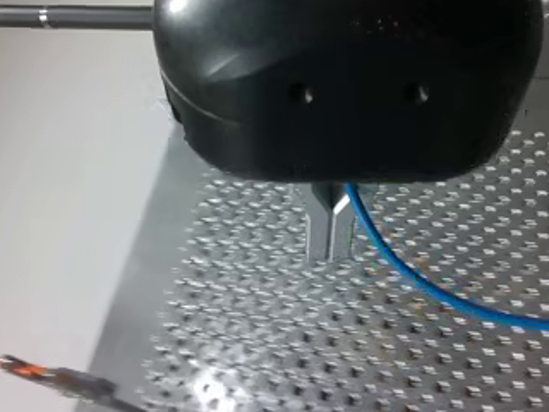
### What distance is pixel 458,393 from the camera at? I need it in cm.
35.9 centimetres

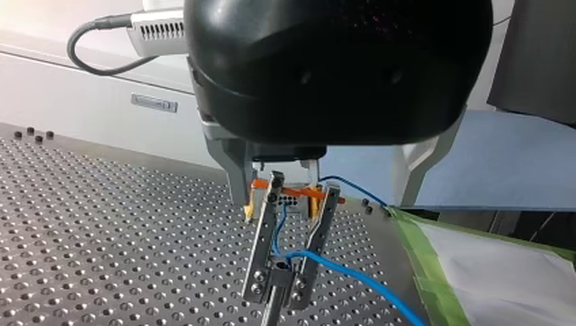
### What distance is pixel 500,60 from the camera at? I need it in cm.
121.9 centimetres

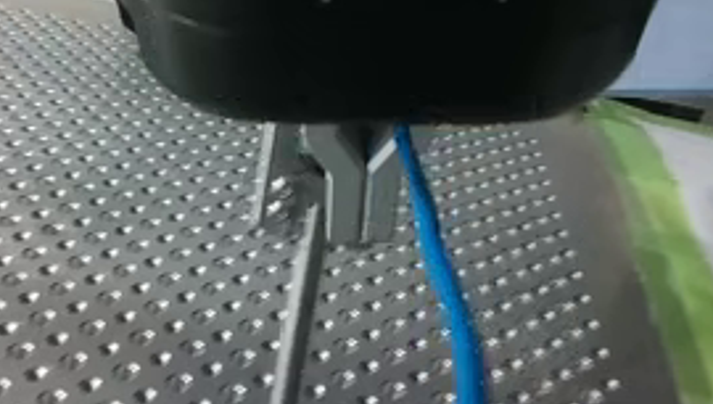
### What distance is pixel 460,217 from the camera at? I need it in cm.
44.4 centimetres

